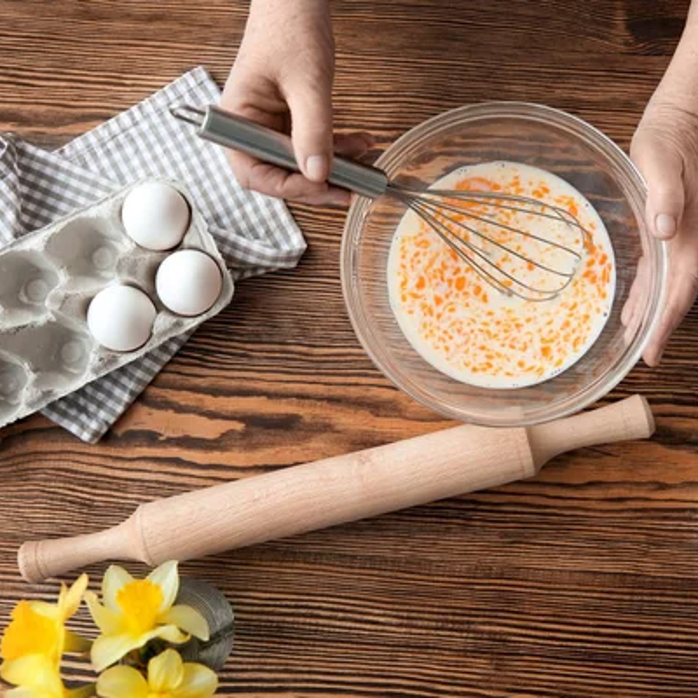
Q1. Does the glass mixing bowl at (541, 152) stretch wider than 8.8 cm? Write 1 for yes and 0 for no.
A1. 1

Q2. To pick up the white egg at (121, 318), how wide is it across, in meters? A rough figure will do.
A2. 0.04 m

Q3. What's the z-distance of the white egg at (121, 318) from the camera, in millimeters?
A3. 746 mm

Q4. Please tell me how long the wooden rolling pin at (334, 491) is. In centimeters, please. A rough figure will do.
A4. 40 cm

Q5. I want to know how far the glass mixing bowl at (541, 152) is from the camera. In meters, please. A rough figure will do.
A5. 0.78 m

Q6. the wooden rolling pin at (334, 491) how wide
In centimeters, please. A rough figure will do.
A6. 4 cm

